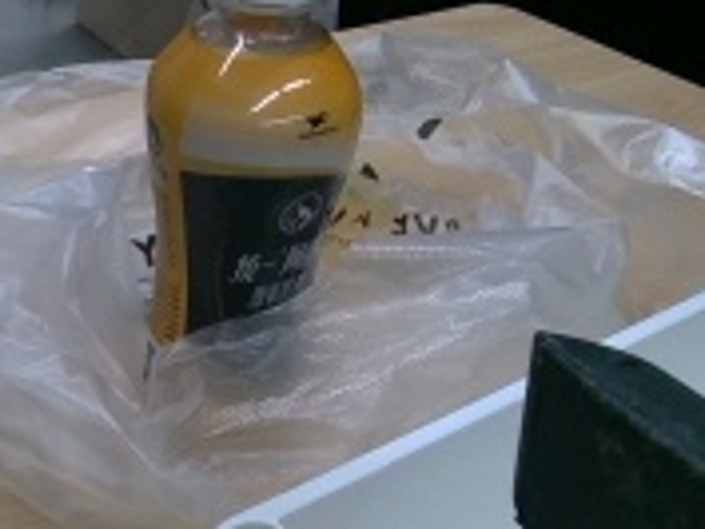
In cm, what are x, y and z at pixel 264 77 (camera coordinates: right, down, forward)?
(-2.2, -4.6, 21.7)

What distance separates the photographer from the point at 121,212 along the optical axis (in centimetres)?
31.8

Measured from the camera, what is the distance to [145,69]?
339mm

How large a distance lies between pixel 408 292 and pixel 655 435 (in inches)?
5.38

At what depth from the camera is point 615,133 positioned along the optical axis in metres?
0.376

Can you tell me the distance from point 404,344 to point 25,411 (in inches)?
3.54

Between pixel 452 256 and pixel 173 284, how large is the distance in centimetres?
8.1

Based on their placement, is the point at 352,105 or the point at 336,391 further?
the point at 352,105

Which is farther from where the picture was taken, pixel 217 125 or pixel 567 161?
pixel 567 161

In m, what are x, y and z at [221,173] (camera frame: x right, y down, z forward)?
(-0.034, -0.023, 0.222)

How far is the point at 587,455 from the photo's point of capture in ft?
0.309

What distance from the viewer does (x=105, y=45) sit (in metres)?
2.021

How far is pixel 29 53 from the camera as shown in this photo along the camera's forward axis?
6.277 feet

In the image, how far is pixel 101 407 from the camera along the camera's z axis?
0.185 meters

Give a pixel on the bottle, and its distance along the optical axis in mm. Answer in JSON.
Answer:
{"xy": [244, 165], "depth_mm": 221}

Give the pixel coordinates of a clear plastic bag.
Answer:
(13, 264)

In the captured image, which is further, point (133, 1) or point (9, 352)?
point (133, 1)

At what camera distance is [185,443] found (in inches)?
7.25

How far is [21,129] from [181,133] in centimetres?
12.0
